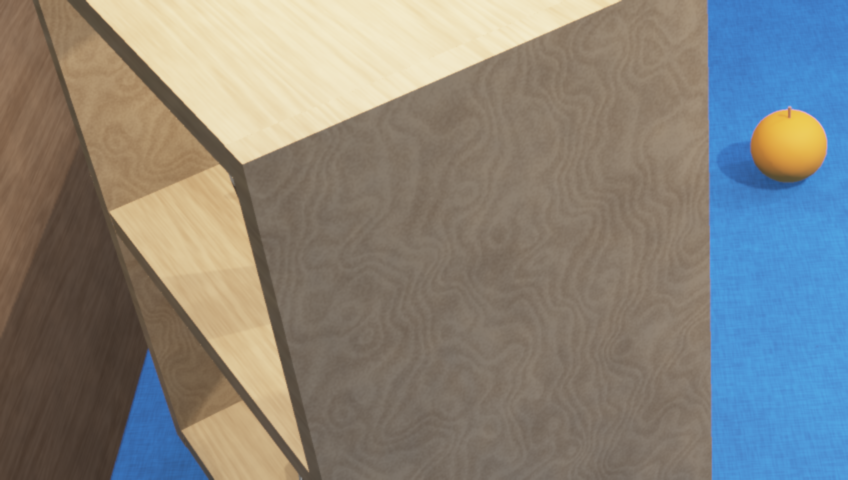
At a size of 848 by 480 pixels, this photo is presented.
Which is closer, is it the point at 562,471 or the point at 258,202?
the point at 258,202

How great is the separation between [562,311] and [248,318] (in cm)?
19.5

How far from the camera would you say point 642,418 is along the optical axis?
82.6 centimetres

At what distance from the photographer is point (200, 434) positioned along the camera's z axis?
105.6cm

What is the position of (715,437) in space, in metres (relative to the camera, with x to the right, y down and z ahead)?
(0.204, 0.138, 1.013)

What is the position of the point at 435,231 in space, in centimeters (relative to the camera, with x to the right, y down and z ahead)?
(0.5, -0.4, 67.1)

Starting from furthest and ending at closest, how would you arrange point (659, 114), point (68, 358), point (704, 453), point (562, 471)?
point (68, 358) → point (704, 453) → point (562, 471) → point (659, 114)

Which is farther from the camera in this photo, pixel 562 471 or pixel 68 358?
pixel 68 358

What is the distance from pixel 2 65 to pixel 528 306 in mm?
926

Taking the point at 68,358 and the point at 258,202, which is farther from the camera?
the point at 68,358

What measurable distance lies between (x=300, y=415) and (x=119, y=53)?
20.0 cm

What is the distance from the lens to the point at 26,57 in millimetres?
1555

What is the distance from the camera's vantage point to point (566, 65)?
0.663 m

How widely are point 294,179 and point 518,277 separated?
15.1cm

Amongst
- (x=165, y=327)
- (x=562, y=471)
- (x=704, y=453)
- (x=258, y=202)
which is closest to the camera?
(x=258, y=202)

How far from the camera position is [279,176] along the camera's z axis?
608mm

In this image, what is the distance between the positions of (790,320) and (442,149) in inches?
20.97

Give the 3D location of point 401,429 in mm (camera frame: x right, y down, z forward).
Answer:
(-11, 95, 725)

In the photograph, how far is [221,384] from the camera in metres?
1.061

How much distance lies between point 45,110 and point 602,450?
97.1 cm

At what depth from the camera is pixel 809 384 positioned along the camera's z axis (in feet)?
3.417

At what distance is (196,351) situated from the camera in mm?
1033

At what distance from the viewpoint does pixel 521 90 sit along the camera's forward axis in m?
0.656
